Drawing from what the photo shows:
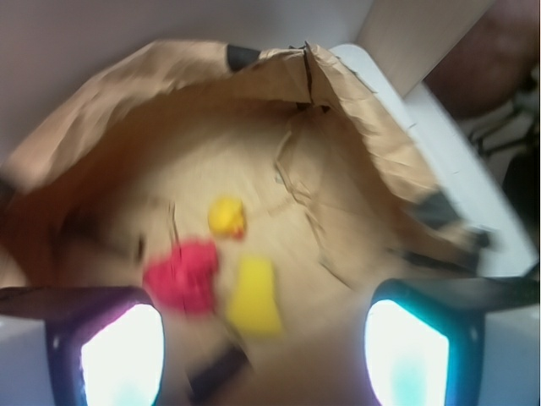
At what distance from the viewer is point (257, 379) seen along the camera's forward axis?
20.9 cm

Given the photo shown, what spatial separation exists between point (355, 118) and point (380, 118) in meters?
0.013

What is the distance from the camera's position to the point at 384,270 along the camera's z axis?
0.225 m

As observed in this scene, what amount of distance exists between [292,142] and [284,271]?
0.368 feet

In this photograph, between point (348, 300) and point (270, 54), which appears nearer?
point (270, 54)

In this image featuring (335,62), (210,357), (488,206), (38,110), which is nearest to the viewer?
(335,62)

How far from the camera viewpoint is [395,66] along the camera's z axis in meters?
0.245

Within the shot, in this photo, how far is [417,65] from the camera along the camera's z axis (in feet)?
0.724

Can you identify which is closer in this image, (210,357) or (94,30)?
(94,30)

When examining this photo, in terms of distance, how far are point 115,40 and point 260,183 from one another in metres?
0.146

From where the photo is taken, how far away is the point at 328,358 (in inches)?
8.43

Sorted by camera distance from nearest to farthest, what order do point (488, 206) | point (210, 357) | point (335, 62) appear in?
point (335, 62), point (210, 357), point (488, 206)

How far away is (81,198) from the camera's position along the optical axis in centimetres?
22.2

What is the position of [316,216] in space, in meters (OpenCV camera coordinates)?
(0.051, 0.008, 0.239)

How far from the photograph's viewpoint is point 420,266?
0.659 ft

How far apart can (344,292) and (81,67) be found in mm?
246

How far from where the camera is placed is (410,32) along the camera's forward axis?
209 millimetres

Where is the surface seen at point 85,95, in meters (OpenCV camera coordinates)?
(-0.093, -0.061, 0.146)

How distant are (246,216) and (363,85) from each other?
135mm

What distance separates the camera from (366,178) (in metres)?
0.239

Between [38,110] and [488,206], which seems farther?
[488,206]

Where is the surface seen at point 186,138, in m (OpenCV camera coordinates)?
(-0.061, -0.059, 0.238)

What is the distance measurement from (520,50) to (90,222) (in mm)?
486
